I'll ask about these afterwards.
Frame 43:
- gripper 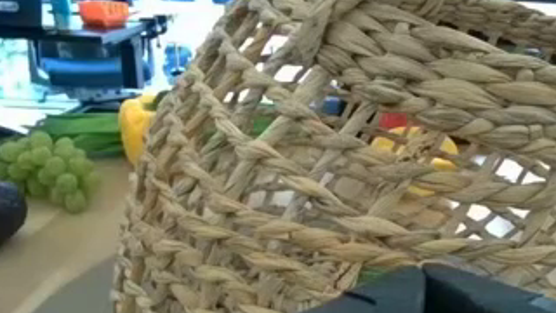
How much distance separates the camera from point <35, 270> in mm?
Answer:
457 mm.
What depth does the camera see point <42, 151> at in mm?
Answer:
583 mm.
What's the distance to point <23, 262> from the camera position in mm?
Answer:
470 mm.
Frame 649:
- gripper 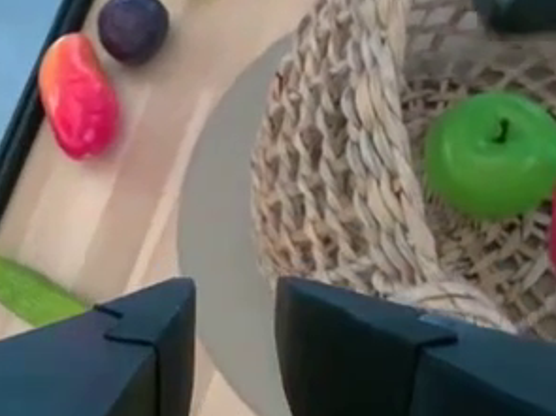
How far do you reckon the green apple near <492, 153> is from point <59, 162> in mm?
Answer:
362 mm.
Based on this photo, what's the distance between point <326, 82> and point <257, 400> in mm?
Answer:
250 mm.
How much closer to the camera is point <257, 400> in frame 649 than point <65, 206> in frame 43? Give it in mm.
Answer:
124 mm.
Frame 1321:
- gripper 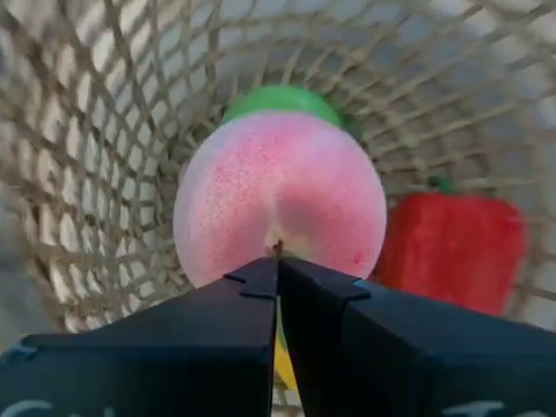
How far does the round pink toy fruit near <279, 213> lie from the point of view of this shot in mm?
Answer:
116 mm.
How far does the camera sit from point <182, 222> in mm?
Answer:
121 mm.
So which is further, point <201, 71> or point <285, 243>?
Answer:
Point <201, 71>.
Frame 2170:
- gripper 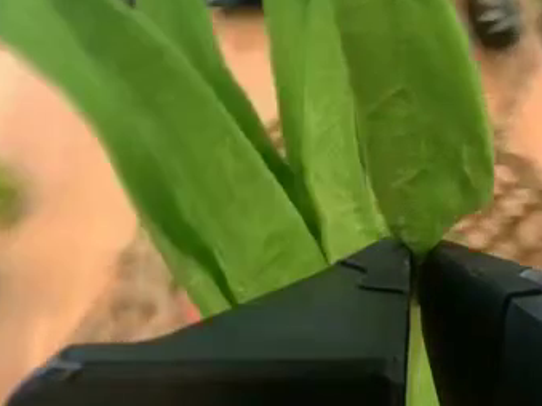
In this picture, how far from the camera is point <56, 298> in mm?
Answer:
502 mm.
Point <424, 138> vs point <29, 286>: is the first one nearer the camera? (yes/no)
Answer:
Yes.
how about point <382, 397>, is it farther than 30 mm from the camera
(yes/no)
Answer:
Yes.
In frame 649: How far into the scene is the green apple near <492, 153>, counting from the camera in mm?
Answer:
382 mm.
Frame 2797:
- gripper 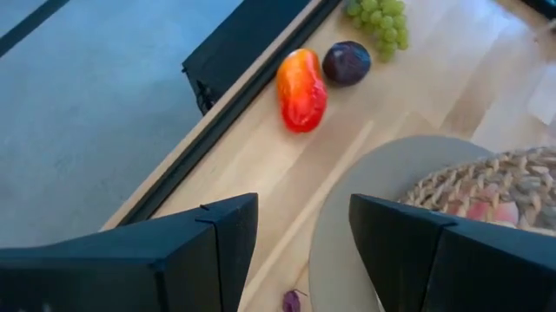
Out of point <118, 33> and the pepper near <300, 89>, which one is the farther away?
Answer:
Point <118, 33>.
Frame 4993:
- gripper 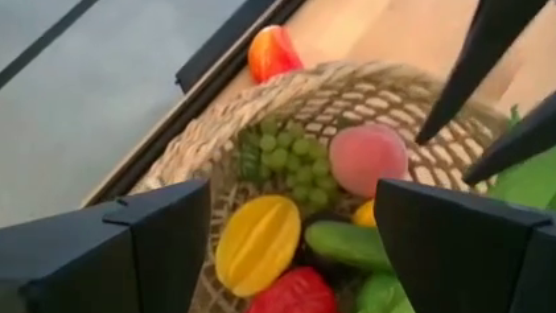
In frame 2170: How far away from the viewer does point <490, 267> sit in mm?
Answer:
77 mm.
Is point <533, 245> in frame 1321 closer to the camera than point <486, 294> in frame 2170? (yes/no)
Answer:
No.
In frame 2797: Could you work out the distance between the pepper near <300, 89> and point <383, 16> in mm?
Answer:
184 mm.
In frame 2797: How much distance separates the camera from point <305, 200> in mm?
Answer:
375 mm.
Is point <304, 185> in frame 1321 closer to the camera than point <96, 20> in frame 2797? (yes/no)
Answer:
Yes.
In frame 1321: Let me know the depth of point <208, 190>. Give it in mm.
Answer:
117 mm.
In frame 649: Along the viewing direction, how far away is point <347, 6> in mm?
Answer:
287 mm.
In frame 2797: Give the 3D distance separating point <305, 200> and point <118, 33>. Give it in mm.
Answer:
1378 mm.
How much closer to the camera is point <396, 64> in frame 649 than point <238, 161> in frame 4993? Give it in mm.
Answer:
199 mm.
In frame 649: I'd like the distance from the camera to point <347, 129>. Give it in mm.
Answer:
266 mm.
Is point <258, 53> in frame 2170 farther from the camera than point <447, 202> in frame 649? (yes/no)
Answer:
Yes.
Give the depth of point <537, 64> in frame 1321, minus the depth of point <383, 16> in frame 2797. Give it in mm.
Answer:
-167 mm.
